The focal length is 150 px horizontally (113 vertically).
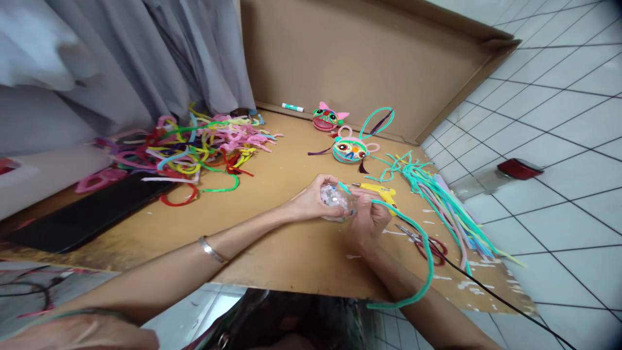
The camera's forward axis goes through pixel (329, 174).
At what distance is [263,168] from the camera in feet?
1.33

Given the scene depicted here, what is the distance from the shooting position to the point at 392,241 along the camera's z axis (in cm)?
33.3

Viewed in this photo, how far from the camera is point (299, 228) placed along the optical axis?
300mm

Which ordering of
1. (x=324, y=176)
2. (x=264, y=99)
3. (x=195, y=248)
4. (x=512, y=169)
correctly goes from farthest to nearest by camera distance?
(x=264, y=99)
(x=512, y=169)
(x=324, y=176)
(x=195, y=248)

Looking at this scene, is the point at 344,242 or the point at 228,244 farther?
the point at 344,242

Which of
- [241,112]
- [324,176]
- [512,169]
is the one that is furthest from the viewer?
[241,112]

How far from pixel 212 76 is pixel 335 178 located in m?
0.43

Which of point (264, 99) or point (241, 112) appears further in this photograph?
point (264, 99)

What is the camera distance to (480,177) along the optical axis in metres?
0.47

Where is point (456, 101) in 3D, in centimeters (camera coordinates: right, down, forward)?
(53.7, -41.0, 64.1)

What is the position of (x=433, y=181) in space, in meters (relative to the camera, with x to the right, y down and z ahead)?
(0.344, 0.028, 0.499)

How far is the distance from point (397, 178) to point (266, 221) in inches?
17.32

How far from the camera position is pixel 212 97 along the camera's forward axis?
39.3cm

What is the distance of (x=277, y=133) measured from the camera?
1.790ft

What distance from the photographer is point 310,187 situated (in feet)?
0.90

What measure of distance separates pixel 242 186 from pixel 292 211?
0.607 ft

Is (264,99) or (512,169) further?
(264,99)

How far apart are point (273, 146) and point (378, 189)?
1.187ft

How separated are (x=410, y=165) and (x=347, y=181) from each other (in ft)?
0.96

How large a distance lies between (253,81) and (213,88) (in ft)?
1.23

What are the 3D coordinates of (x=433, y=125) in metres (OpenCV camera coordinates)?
(0.506, -0.314, 0.731)

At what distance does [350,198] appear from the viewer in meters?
0.27

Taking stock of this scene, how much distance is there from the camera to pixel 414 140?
2.600 feet
